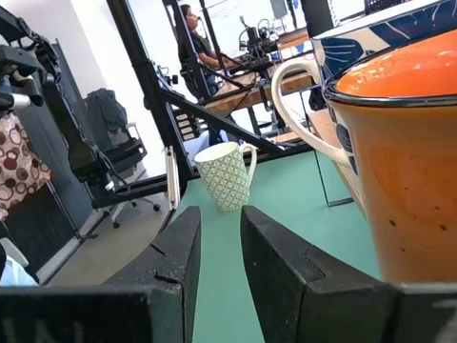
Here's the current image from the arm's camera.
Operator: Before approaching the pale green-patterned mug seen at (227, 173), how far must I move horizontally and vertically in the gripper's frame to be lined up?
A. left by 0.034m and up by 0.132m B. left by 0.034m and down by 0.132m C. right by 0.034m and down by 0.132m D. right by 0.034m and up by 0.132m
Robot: C.
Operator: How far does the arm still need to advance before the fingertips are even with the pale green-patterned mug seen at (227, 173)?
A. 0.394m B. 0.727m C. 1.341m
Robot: A.
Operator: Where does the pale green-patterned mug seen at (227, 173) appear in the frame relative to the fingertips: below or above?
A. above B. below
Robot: A.
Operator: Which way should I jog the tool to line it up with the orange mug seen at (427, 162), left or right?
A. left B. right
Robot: B.
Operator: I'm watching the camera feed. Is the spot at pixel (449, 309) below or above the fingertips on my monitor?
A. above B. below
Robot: B.
